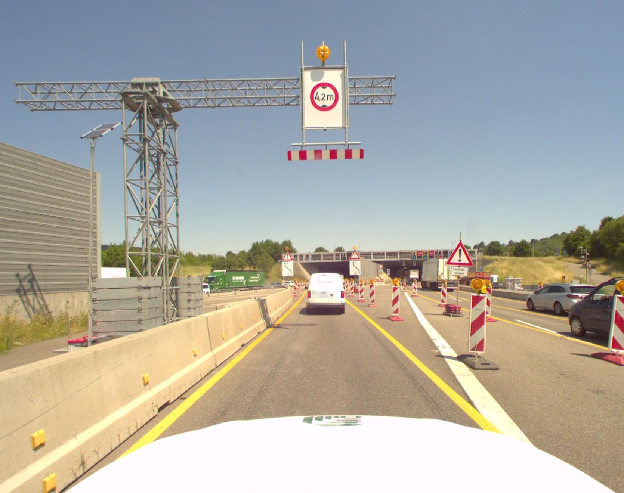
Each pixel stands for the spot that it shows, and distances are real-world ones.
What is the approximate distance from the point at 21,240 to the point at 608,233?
93.8m

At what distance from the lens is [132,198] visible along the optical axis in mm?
9583

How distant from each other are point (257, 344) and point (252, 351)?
29.3 inches

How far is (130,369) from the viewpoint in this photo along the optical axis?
370 centimetres

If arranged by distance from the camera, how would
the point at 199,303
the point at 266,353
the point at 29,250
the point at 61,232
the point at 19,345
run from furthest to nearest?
the point at 61,232 → the point at 29,250 → the point at 199,303 → the point at 19,345 → the point at 266,353

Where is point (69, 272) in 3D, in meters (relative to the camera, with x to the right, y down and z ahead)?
(-8.80, 0.97, 13.55)

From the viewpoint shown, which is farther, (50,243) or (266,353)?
(50,243)

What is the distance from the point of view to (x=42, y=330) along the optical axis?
10505mm

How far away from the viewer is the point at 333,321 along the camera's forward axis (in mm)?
13011

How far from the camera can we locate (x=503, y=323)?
12228 mm

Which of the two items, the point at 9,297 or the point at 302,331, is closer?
the point at 302,331

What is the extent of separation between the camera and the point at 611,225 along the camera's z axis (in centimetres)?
7054

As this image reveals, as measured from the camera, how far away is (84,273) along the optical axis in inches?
556

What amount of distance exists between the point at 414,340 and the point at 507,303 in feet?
60.3

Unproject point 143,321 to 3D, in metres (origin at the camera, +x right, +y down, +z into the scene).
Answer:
(-3.64, 1.63, 7.91)

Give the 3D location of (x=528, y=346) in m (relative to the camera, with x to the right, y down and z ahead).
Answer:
(4.98, 2.26, 7.93)

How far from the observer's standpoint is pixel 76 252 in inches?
547

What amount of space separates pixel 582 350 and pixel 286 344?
6.56 m

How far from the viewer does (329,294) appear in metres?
15.3

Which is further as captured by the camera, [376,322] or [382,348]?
[376,322]

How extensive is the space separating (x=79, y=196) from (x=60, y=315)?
14.4ft

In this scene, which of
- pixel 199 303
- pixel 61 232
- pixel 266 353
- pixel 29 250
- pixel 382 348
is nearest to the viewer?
pixel 266 353

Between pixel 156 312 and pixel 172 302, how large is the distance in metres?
2.51
